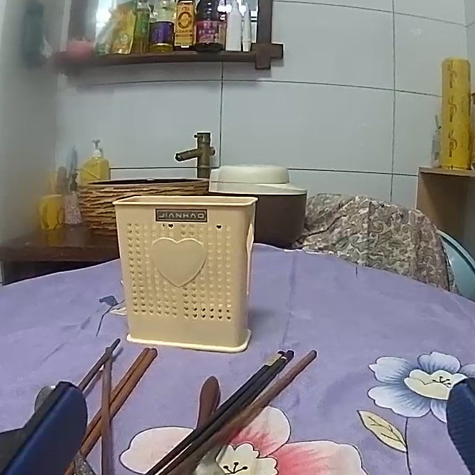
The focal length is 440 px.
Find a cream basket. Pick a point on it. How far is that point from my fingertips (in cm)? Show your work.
Where the fingertips would meet: at (269, 379), depth ~ 12.9 cm
Cream basket: at (184, 249), depth ~ 43.3 cm
Forward = object depth - fingertip depth = 43.3 - 12.9 = 30.4 cm
Right of the fingertips ~ -8.2 cm
Down from the fingertips ~ -4.5 cm
Straight-line distance = sqrt(forward**2 + right**2 + down**2) = sqrt(30.4**2 + (-8.2)**2 + (-4.5)**2) = 31.8 cm
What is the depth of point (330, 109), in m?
1.438
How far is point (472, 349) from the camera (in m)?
0.446
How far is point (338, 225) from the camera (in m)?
1.060
